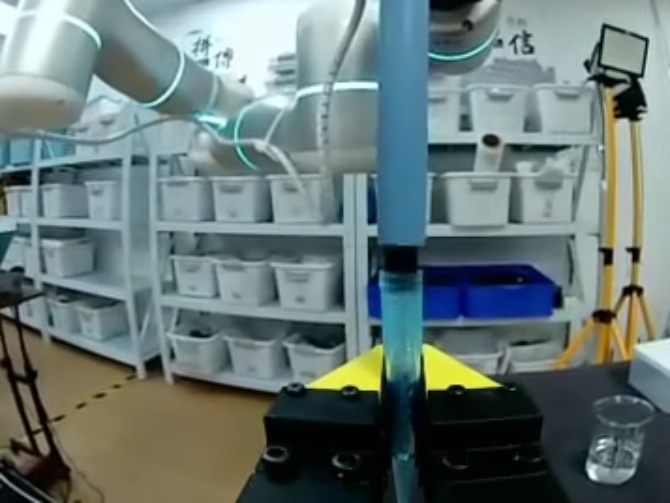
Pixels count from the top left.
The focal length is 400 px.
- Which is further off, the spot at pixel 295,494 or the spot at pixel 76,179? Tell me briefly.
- The spot at pixel 76,179.
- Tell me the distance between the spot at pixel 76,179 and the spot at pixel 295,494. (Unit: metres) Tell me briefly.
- About 3.65 metres, straight-line.
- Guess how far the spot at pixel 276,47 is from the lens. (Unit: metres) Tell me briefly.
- I'd say 2.36 metres.
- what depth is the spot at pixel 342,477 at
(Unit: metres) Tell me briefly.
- 0.08 metres.
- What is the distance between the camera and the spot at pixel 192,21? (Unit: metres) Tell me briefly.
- 2.51 metres.
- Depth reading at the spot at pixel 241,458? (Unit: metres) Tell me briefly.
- Close to 1.50 metres.
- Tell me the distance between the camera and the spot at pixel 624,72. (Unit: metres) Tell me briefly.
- It's 1.25 metres away.
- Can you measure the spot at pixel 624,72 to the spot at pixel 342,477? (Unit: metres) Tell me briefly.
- Around 1.89 metres.
